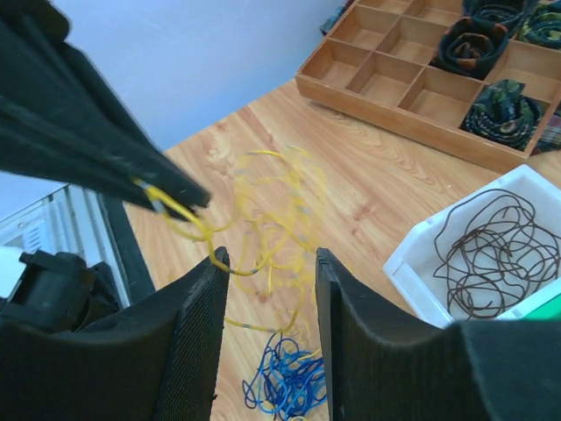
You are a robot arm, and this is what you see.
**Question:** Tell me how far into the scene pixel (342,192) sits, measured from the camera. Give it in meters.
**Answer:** Close to 0.523 meters.

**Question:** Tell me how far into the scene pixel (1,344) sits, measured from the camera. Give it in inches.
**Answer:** I'd estimate 1.4 inches.

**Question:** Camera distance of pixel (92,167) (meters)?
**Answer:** 0.107 meters, roughly.

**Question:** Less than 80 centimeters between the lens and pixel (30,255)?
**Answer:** yes

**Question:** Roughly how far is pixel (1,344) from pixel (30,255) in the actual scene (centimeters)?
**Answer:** It comes to 39.8 centimeters.

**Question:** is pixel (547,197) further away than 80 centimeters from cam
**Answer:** no

